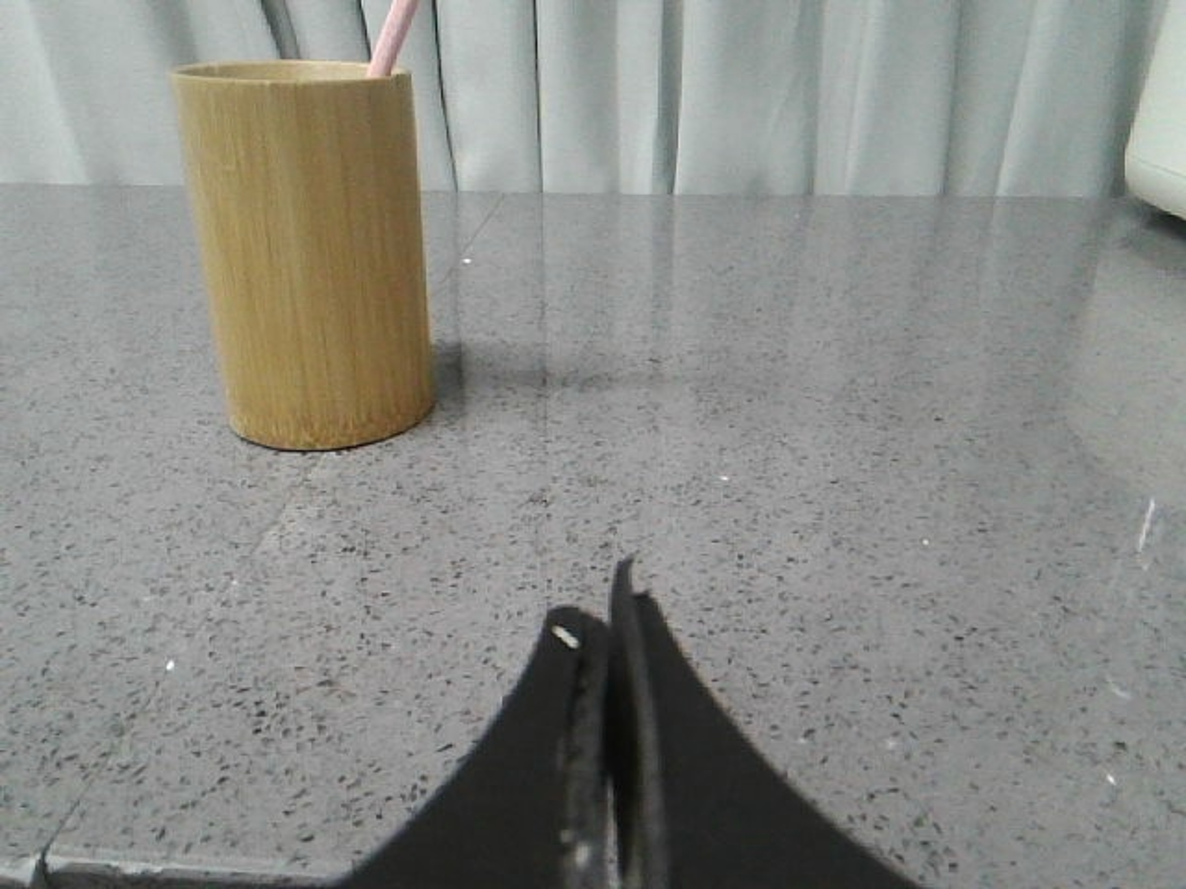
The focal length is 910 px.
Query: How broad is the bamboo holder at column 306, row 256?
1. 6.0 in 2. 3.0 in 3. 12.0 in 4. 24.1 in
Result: 2
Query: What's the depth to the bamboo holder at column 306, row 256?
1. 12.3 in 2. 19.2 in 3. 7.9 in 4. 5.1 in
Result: 1
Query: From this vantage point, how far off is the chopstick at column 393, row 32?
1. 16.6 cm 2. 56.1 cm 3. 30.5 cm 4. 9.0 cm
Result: 3
